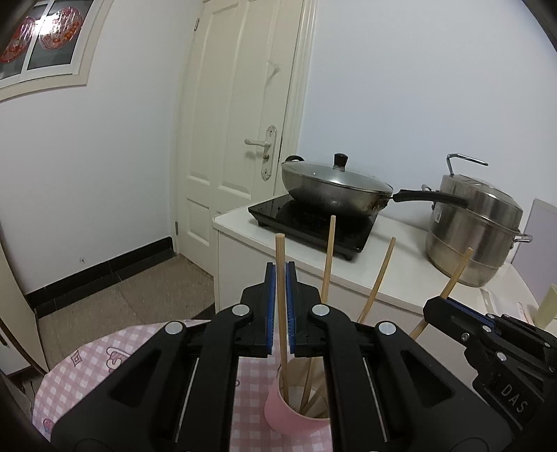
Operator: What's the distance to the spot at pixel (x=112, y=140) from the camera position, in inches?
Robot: About 37.8 inches
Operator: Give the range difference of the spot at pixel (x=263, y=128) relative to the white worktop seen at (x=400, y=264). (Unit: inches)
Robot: About 19.8 inches
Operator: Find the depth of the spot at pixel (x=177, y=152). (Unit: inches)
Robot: About 51.8 inches
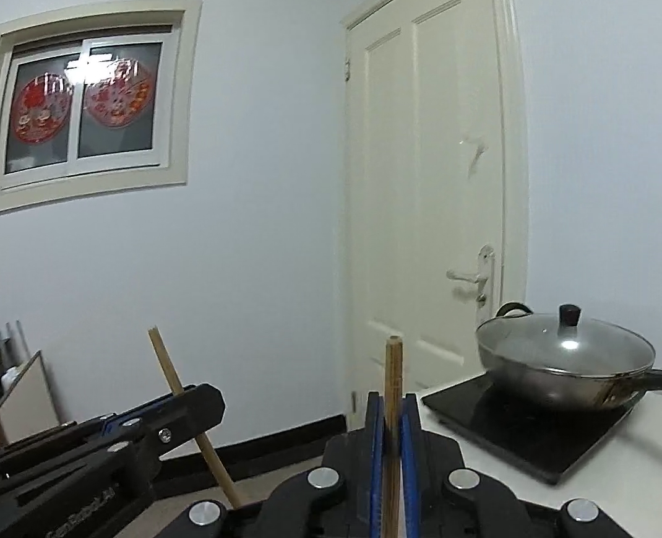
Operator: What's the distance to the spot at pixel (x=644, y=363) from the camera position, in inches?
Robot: About 15.7 inches
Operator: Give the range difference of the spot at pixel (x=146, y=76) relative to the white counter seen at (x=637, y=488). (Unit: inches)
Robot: About 41.7 inches
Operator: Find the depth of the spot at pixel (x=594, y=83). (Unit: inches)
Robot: About 24.7 inches
